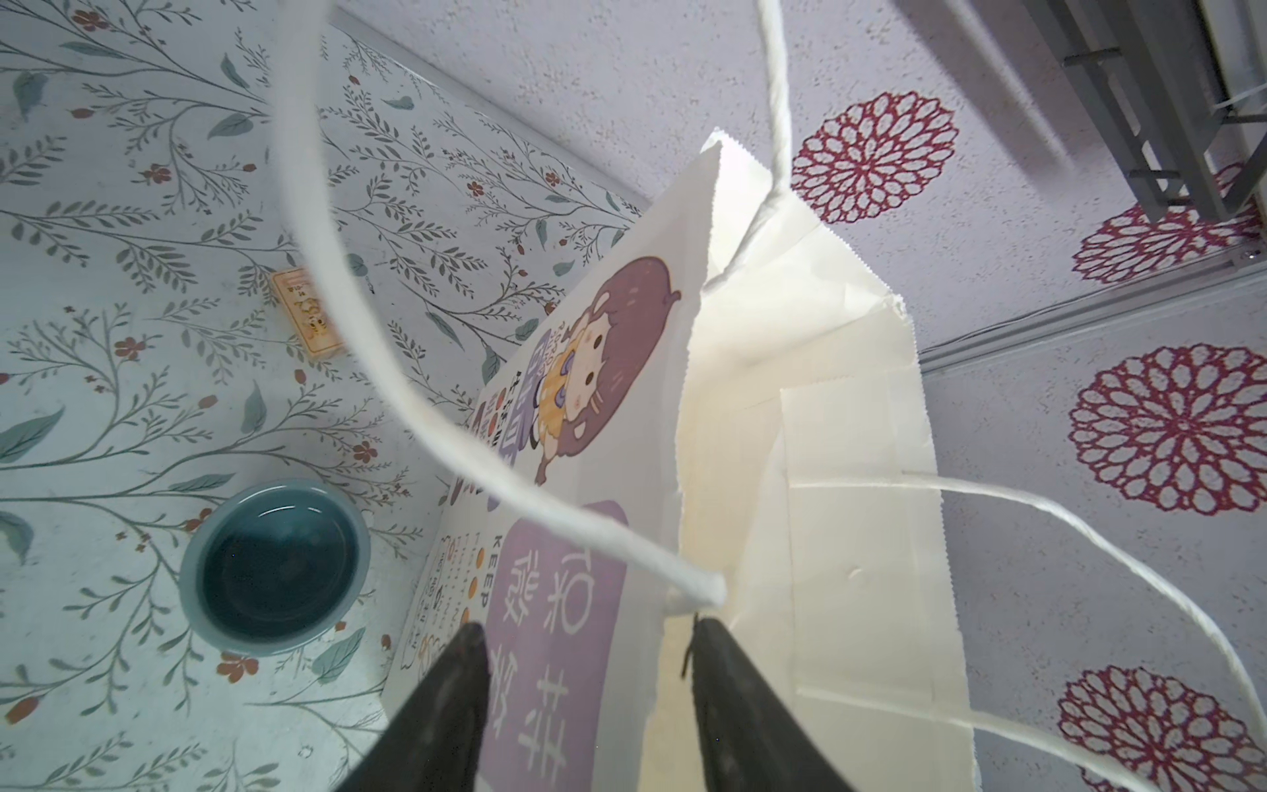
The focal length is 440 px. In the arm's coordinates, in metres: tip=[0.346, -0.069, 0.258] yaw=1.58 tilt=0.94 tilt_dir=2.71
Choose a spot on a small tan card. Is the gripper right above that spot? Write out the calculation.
Small tan card: pixel (292, 284)
Going straight down, the gripper lands at: (592, 647)
Gap right in the picture ≈ -0.096 m
Gap up in the picture ≈ 0.185 m
Picture right, in the arm's axes = (cos(yaw), sin(yaw)) = (cos(1.58), sin(1.58)) = (-0.009, 1.000)
Picture up, in the arm's axes = (-sin(yaw), cos(yaw)) = (-1.000, -0.009)
Move = gap right × picture right + gap up × picture up = -0.096 × (-0.009, 1.000) + 0.185 × (-1.000, -0.009) = (-0.184, -0.098) m
New position = tip + move = (0.346, -0.069) + (-0.184, -0.098) = (0.162, -0.167) m
Distance to move = √((-0.184)² + (-0.098)²) = 0.208 m
Lined up (within 0.02 m)? 0.208 ≥ 0.02, so no
